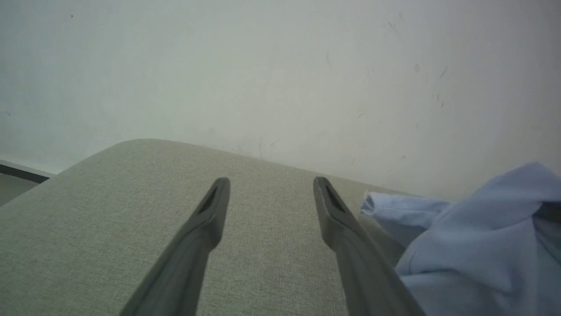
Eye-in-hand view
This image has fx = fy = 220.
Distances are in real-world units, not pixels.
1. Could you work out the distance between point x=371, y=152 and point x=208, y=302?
0.523 m
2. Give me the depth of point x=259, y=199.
0.328 m
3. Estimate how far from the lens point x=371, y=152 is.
0.587 m
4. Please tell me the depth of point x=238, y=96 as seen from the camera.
0.560 m
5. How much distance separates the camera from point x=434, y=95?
0.508 m
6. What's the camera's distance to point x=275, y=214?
0.303 m
